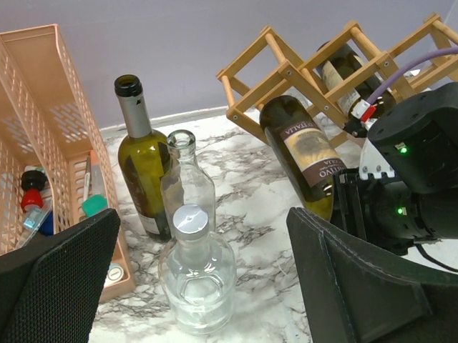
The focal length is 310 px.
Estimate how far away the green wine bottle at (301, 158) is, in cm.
42.3
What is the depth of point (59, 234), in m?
0.105
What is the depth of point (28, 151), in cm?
59.3
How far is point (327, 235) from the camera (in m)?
0.105
